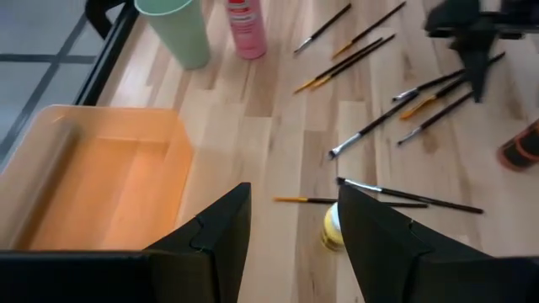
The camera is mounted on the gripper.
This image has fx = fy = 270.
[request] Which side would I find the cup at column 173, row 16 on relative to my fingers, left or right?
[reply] left
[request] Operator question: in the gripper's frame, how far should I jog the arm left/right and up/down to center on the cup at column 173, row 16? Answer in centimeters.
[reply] left by 13.2, then up by 10.1
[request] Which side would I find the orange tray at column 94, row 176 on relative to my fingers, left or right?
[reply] left
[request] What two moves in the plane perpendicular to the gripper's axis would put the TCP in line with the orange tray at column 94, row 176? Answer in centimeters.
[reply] left by 24.5, then down by 9.5
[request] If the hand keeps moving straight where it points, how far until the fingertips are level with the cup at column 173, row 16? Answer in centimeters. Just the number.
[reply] 27.5
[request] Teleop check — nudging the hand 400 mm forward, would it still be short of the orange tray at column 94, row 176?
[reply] no
